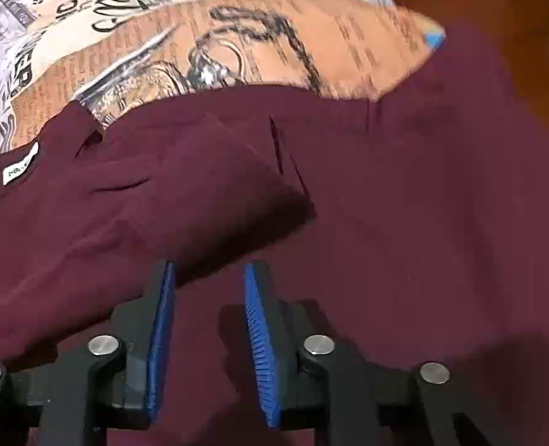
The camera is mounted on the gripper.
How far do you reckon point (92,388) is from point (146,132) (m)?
0.198 m.
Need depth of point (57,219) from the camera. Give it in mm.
216 mm.
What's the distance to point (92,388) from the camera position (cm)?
6.1 cm.
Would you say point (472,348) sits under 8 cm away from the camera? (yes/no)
No.
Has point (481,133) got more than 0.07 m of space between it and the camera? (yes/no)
Yes.
